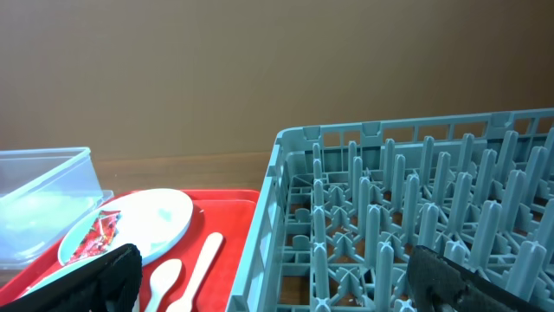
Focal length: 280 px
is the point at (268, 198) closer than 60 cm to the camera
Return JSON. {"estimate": true}
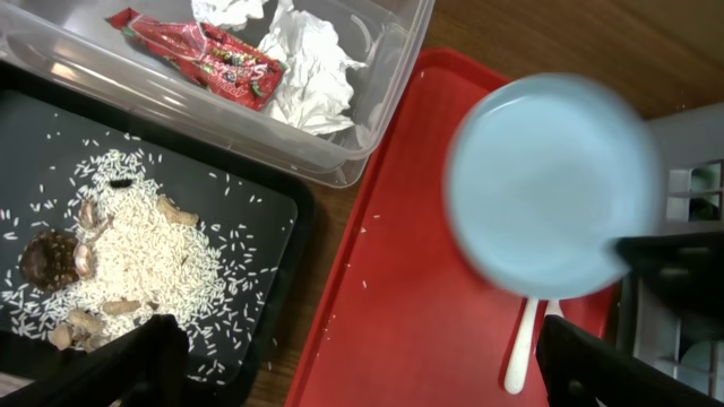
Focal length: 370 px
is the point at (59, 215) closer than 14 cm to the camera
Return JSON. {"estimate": false}
